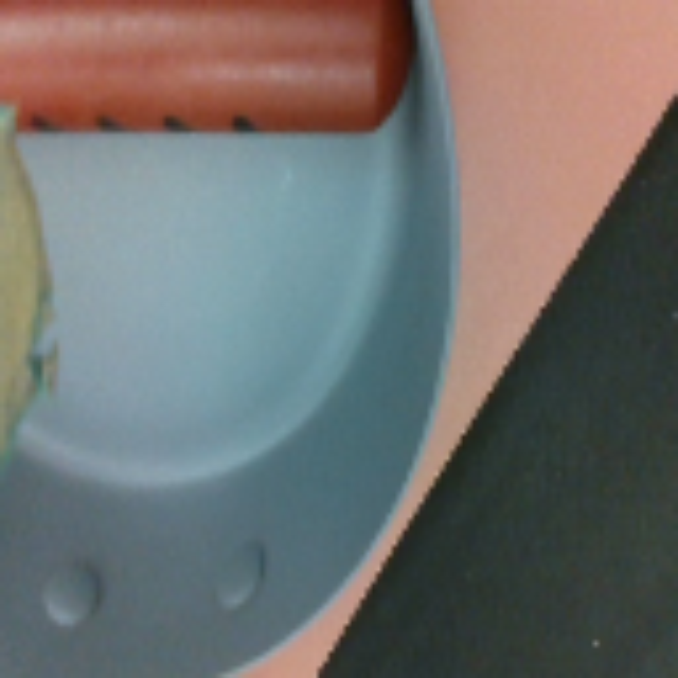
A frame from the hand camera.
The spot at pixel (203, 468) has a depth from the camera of 6.4in.
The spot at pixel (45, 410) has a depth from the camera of 6.3in.
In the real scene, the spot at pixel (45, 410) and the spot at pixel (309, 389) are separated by 2.6in, point to point.
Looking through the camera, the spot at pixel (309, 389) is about 6.2in away.
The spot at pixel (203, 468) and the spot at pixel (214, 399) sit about 0.5in from each other.
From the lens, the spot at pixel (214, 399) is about 6.4in away.
